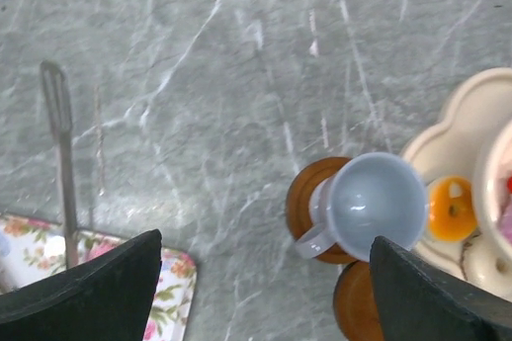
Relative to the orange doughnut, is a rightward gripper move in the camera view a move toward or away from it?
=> toward
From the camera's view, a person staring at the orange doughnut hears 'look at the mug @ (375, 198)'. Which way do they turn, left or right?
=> left
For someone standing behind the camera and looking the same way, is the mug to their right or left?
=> right
